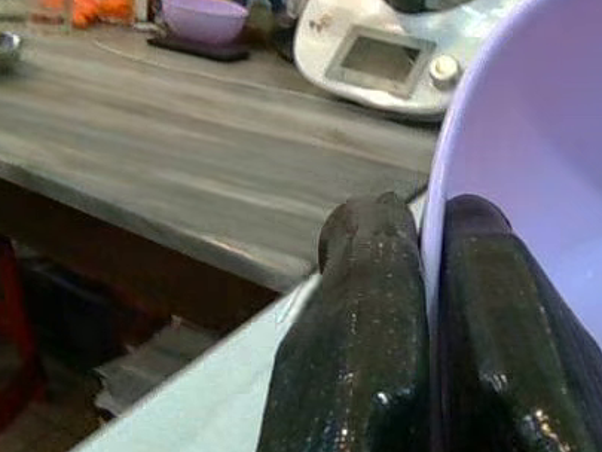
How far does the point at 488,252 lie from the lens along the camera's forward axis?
7.3 cm

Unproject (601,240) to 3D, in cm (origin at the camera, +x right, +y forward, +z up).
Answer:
(6.8, 13.0, -0.3)

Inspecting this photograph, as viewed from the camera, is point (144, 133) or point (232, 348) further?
point (144, 133)

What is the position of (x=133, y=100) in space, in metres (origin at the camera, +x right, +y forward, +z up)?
(-0.175, 0.649, 0.133)

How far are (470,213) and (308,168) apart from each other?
435mm

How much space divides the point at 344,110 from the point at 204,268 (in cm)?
39.3

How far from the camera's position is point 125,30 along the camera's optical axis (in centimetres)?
104.6

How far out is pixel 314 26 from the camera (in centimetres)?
78.9

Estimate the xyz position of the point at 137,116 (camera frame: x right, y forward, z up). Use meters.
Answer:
(-0.155, 0.593, 0.106)

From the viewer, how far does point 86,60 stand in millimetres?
819

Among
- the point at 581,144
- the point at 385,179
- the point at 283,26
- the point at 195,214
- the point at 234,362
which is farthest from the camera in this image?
the point at 283,26

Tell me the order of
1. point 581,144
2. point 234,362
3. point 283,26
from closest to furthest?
point 581,144, point 234,362, point 283,26

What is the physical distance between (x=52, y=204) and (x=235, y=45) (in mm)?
614

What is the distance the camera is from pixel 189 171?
47.7cm

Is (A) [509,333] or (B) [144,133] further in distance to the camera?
(B) [144,133]

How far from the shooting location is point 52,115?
56.7 cm

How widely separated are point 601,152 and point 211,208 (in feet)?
1.046

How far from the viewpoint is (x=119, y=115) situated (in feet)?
1.940

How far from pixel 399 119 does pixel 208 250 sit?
1.336 feet

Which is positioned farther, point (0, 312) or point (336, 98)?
point (0, 312)

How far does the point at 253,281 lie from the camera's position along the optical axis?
0.372 meters

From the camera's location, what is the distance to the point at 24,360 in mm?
1090

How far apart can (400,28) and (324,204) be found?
385mm
